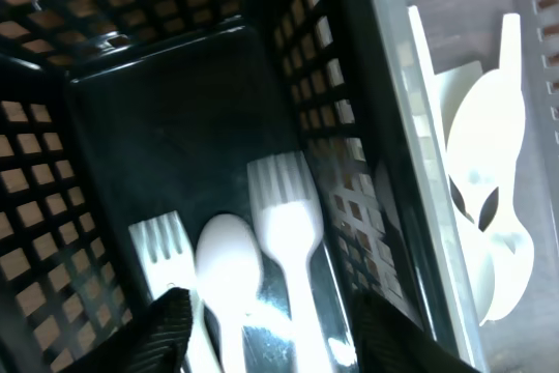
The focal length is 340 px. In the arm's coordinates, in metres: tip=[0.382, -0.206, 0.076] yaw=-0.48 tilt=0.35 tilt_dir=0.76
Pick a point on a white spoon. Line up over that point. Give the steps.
White spoon: pixel (227, 250)
Spot straight below the gripper: (246, 237)
Gap right in the picture ≈ -0.010 m
Gap up in the picture ≈ -0.005 m
Picture right, in the arm's axes = (cos(yaw), sin(yaw)) = (cos(-0.48), sin(-0.48)) = (0.887, -0.462)
Picture up, in the arm's axes = (-sin(yaw), cos(yaw)) = (0.462, 0.887)
Move = gap right × picture right + gap up × picture up = -0.010 × (0.887, -0.462) + (-0.005) × (0.462, 0.887) = (-0.011, 0.000) m
New position = tip + move = (0.382, -0.206) + (-0.011, 0.000) = (0.371, -0.206) m
Distance to move = √((-0.011)² + 0.000²) = 0.011 m
Lined up already (within 0.02 m)? 0.011 < 0.02, so yes
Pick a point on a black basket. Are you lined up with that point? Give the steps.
Black basket: pixel (112, 102)
Spot straight below the gripper: (246, 237)
Gap right in the picture ≈ -0.063 m
Gap up in the picture ≈ 0.065 m
Picture right, in the arm's axes = (cos(yaw), sin(yaw)) = (cos(-0.48), sin(-0.48)) = (0.887, -0.462)
Picture up, in the arm's axes = (-sin(yaw), cos(yaw)) = (0.462, 0.887)
Move = gap right × picture right + gap up × picture up = -0.063 × (0.887, -0.462) + 0.065 × (0.462, 0.887) = (-0.026, 0.087) m
New position = tip + move = (0.382, -0.206) + (-0.026, 0.087) = (0.356, -0.119) m
Distance to move = √((-0.026)² + 0.087²) = 0.091 m
Lined up (within 0.02 m)? 0.091 ≥ 0.02, so no
